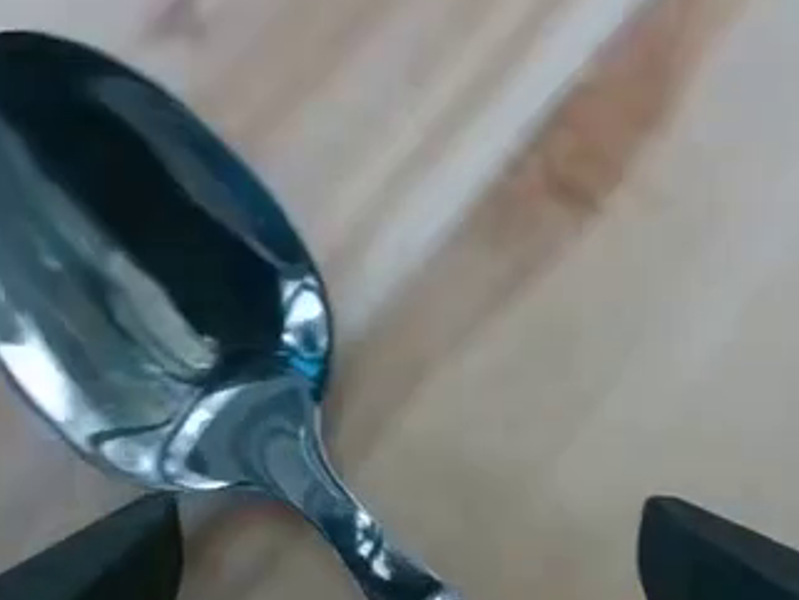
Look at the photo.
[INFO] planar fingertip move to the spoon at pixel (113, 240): Left by 1.5 inches, up by 1.6 inches.
